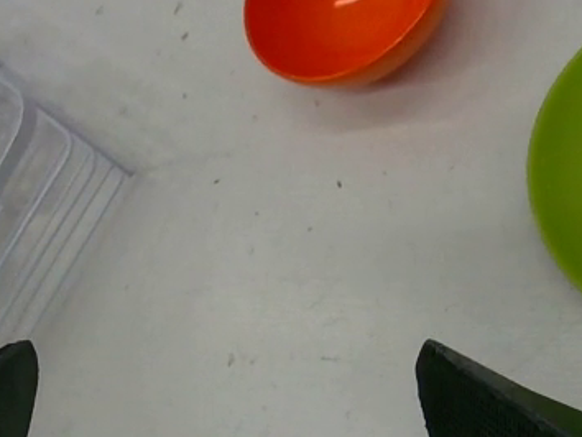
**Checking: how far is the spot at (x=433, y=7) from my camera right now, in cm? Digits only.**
29.9

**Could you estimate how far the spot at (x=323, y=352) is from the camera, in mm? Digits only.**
337

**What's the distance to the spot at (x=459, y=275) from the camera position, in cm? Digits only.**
31.2

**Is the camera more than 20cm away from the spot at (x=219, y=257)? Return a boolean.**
true

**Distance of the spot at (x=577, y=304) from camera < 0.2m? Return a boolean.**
false

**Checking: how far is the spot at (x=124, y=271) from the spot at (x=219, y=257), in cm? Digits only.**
8.0

